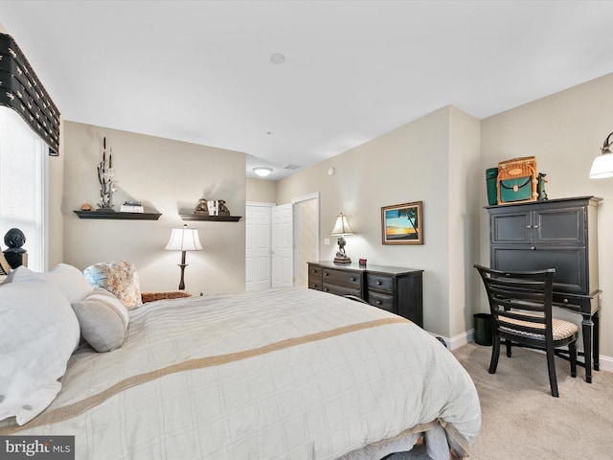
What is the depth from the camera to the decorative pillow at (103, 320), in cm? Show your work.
Edge pixels: (99, 288), (99, 352)
Actual size across the view ≈ 26.4 cm
Size in the image = 352 - 288 = 64 px
Focal length ≈ 270 px
Distance from the camera = focal length · actual size / size in the image = 270 · 26.4 / 64 = 111.4 cm
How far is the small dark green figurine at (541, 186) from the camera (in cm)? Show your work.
Edge pixels: (541, 172), (542, 200)
Actual size across the view ≈ 27.0 cm
Size in the image = √((542 - 541)² + (200 - 172)²) = 28 px
Distance from the camera = focal length · actual size / size in the image = 270 · 27.0 / 28 = 260.4 cm
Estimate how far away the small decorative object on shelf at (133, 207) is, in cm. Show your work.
Edge pixels: (120, 207), (144, 208)
Actual size across the view ≈ 30.4 cm
Size in the image = √((144 - 120)² + (208 - 207)²) = 24 px
Distance from the camera = focal length · actual size / size in the image = 270 · 30.4 / 24 = 342.0 cm
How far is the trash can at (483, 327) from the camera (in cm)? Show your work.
Edge pixels: (482, 312), (482, 345)
Actual size across the view ≈ 37.1 cm
Size in the image = 345 - 312 = 33 px
Distance from the camera = focal length · actual size / size in the image = 270 · 37.1 / 33 = 303.5 cm
